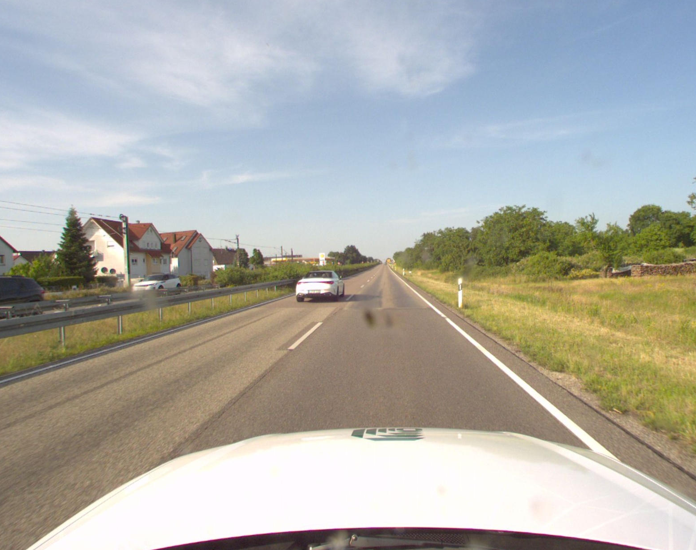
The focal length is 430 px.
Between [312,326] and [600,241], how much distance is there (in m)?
41.1

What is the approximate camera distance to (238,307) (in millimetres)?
17986

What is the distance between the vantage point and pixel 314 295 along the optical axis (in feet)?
58.1

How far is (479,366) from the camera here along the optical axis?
6.45 metres

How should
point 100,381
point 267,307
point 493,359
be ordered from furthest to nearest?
point 267,307, point 493,359, point 100,381

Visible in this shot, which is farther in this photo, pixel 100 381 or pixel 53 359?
pixel 53 359

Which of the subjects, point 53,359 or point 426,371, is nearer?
point 426,371

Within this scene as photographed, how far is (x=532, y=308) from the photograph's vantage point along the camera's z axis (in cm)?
1656

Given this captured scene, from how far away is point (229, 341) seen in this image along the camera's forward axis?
9.52 meters

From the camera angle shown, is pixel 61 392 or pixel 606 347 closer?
pixel 61 392

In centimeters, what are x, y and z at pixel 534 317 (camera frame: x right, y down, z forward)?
(565, 125, 1268)

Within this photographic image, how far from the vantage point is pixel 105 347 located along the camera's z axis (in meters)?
9.31

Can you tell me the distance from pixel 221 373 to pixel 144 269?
78.4m

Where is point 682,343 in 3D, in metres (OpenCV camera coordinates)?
(7.77, 1.58, 9.49)

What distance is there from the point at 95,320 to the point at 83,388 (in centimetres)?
450

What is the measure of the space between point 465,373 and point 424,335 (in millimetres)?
3570

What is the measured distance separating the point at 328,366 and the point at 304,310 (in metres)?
9.36

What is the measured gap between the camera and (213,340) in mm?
9615

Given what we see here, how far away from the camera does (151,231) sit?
80.3 m

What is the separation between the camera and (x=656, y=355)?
23.5 ft

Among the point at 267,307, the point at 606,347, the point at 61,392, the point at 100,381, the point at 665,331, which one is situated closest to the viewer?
the point at 61,392

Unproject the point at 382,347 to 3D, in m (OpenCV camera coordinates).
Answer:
(0.69, 1.35, 8.24)

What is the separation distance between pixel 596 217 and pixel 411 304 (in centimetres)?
3510
